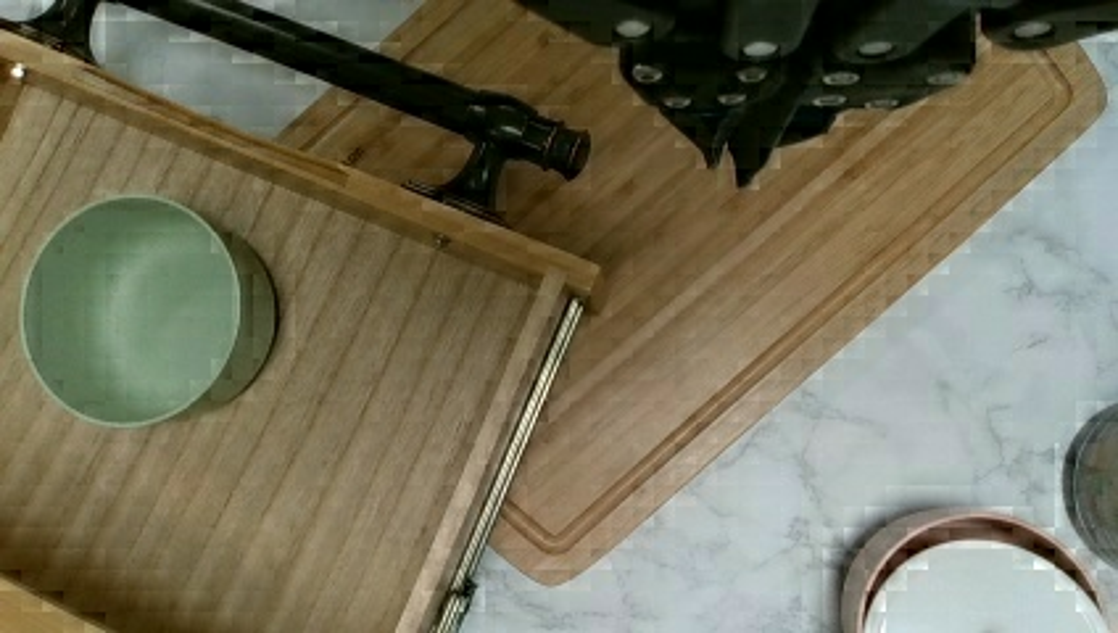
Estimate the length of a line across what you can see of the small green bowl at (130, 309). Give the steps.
Real size ≈ 10.9 cm
Edges: (130, 199), (130, 425)
Size in pixels = 425 - 199 = 226 px
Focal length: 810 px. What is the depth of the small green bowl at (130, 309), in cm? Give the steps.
Distance = focal length * real size / size in pixels = 810 * 10.9 / 226 = 39.1 cm
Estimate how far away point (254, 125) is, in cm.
46.9
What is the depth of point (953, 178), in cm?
43.4
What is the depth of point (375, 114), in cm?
46.0
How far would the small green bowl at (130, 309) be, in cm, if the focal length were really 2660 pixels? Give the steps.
Distance = focal length * real size / size in pixels = 2660 * 10.9 / 226 = 128.3 cm
